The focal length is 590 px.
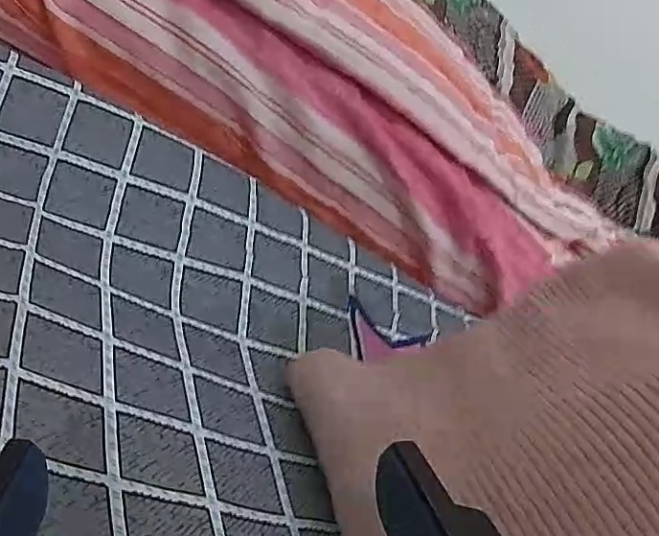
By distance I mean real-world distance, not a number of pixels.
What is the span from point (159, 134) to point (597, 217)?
527 millimetres

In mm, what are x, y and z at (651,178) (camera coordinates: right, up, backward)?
(420, 116, -674)

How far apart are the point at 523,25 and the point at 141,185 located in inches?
21.02

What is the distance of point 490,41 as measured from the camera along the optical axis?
0.581 metres

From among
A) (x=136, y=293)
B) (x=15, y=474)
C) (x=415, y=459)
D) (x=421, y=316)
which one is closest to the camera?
(x=15, y=474)

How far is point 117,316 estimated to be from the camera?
0.266 m

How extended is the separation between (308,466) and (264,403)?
4.0 cm

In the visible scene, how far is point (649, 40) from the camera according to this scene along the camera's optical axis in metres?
0.685

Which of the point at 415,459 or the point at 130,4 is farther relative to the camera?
the point at 130,4

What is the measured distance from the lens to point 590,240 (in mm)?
561

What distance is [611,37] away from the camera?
67.1cm

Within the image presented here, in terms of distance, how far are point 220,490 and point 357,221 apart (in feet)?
0.903

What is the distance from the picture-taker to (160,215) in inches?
12.81

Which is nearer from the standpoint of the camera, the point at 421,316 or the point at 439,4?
the point at 421,316

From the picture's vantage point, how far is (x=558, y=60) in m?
0.671

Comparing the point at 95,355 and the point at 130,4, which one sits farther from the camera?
the point at 130,4

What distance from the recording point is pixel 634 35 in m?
0.677

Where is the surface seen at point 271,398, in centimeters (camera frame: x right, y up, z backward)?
(-2.9, -6.8, -30.2)

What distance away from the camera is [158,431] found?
0.743 feet

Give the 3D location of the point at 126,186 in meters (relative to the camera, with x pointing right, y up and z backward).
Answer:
(-0.113, 0.047, -0.318)

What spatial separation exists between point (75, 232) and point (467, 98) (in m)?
0.339

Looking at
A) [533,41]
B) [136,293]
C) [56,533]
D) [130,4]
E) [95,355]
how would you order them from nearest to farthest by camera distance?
1. [56,533]
2. [95,355]
3. [136,293]
4. [130,4]
5. [533,41]

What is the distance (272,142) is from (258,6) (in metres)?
0.098
